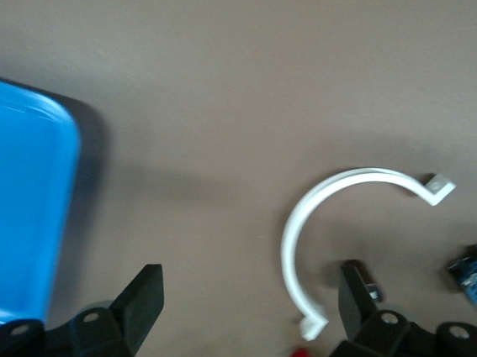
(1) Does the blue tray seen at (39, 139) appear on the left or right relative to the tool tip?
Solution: Left
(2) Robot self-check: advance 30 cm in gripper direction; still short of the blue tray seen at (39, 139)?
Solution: No
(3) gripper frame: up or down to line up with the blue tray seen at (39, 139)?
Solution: Up
